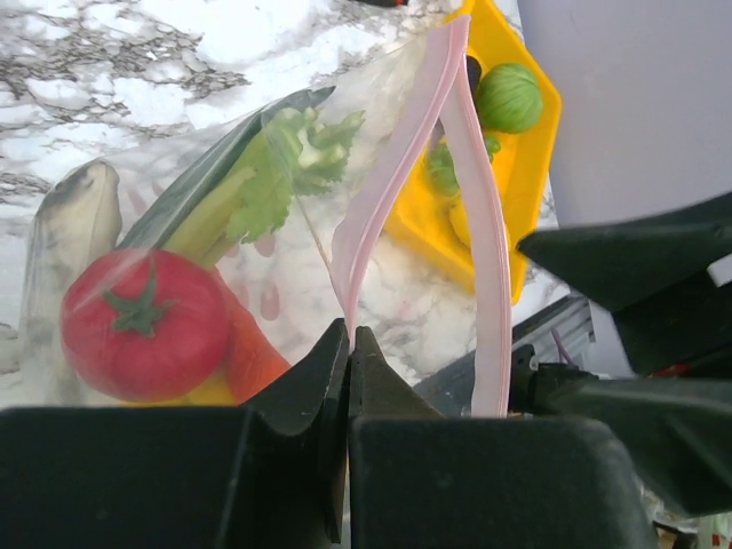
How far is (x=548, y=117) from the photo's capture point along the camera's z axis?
712 millimetres

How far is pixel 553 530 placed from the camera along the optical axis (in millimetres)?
28

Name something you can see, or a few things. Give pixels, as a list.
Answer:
- tomato (143, 324)

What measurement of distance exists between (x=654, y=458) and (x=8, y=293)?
39.9 centimetres

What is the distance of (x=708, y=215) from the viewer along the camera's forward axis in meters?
0.19

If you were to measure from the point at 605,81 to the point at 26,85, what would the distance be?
77.9 centimetres

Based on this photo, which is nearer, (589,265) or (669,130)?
(589,265)

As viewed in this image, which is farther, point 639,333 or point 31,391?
point 31,391

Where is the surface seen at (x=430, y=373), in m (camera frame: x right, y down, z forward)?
(0.081, 0.123, 0.590)

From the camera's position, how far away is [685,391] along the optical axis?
5.52 inches

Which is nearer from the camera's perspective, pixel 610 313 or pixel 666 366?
pixel 666 366

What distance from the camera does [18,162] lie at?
32.5 cm

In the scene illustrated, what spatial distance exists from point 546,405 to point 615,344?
0.36m

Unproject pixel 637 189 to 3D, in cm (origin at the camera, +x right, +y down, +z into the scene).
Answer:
(44.8, -15.1, 74.0)

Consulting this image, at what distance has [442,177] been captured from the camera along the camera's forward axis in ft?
1.96

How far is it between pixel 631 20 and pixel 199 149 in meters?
0.68

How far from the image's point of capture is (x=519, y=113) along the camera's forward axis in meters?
0.62

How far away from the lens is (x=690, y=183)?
0.69 meters
